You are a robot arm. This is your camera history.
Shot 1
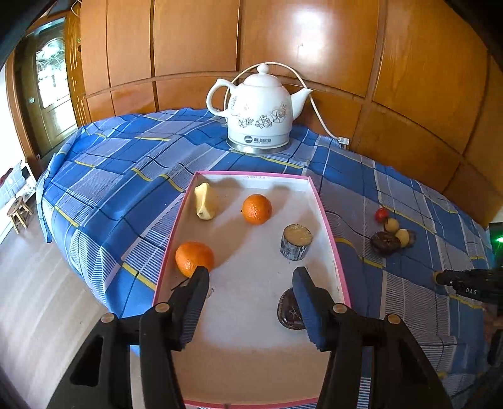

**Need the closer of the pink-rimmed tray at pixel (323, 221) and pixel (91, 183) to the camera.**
the pink-rimmed tray at pixel (323, 221)

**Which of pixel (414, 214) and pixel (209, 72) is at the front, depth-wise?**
pixel (414, 214)

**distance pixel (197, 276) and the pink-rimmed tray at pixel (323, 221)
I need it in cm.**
approximately 18.5 cm

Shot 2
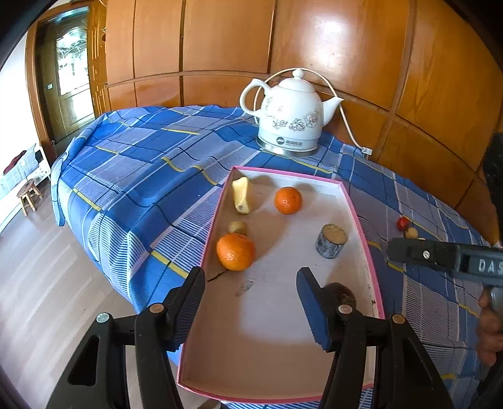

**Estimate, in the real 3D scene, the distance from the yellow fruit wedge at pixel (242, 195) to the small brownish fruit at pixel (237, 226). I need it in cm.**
approximately 4.4 cm

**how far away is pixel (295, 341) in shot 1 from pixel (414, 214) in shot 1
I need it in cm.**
approximately 37.9 cm

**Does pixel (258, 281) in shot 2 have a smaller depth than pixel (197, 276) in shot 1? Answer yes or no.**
no

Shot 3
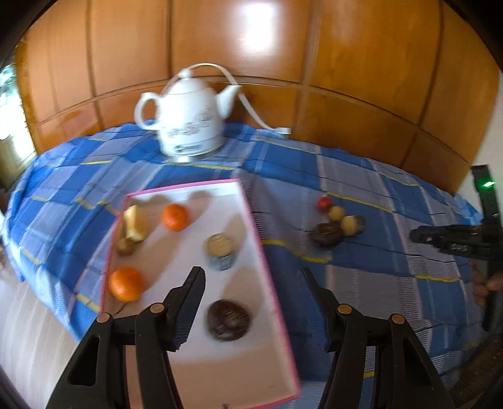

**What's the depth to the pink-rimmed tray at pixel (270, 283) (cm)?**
approximately 18.6 cm

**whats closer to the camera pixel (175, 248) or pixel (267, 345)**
pixel (267, 345)

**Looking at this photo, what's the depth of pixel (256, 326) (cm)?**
approximately 17.9 cm

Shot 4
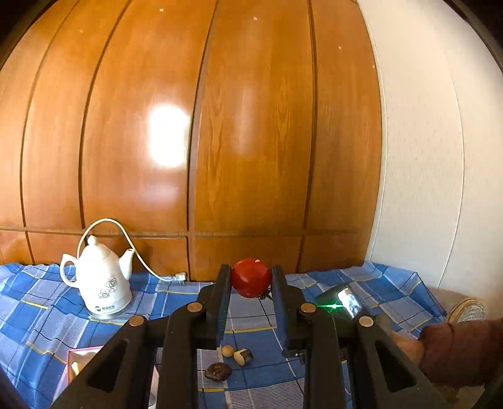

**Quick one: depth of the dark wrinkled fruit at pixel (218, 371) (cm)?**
approximately 25.6 cm

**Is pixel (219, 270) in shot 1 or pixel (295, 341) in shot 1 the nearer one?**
pixel (295, 341) in shot 1

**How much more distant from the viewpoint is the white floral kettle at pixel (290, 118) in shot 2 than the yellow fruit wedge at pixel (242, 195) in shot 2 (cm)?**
approximately 9.8 cm

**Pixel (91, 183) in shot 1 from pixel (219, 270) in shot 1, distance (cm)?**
approximately 37.1 cm

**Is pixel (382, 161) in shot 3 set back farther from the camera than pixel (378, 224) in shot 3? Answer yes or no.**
yes

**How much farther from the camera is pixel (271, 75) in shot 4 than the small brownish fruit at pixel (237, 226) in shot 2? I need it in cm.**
25.4 cm

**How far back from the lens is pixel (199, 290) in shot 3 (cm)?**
approximately 10.0 cm

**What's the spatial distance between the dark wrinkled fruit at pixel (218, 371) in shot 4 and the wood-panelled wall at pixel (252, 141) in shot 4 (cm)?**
approximately 56.6 cm

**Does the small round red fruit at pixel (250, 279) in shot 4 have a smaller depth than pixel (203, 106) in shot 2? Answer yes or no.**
yes

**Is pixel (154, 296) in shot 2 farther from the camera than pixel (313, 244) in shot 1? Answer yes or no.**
no

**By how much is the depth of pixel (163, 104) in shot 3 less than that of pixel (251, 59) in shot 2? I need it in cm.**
14.1 cm

